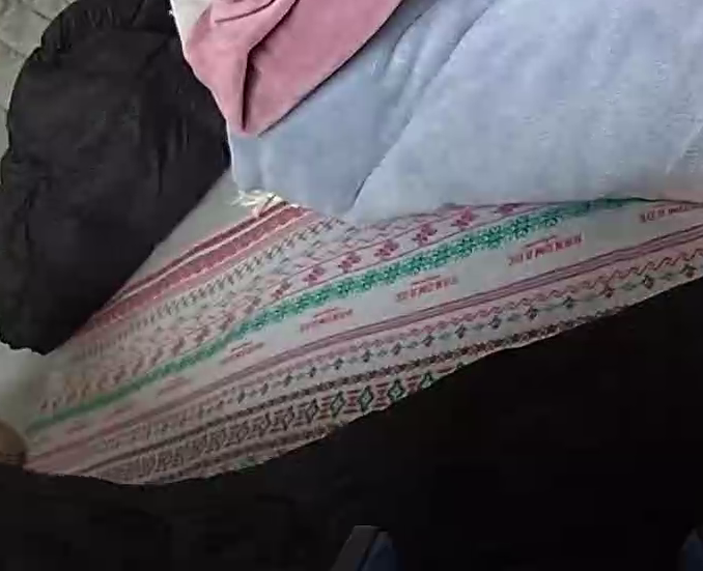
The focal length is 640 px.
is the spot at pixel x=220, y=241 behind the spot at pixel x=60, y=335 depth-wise no
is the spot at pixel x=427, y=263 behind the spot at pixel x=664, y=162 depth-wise yes
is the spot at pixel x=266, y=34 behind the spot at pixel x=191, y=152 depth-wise no
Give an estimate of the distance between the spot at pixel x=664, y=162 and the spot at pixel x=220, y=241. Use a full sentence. The actual distance between the spot at pixel x=664, y=162 and the spot at pixel x=220, y=241 is close to 15.0 in.
